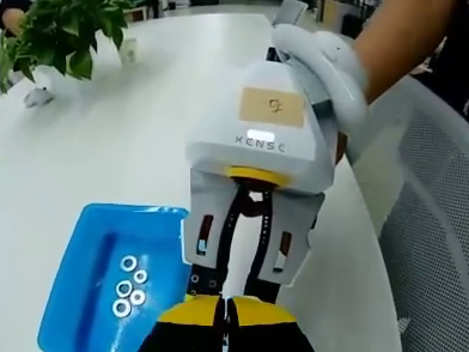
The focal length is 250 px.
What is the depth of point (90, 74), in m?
0.48
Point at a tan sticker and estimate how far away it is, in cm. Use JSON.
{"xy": [270, 107], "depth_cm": 9.1}
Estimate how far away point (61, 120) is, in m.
0.49
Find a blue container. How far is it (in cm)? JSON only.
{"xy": [81, 332], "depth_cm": 19.2}
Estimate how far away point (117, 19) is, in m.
0.46
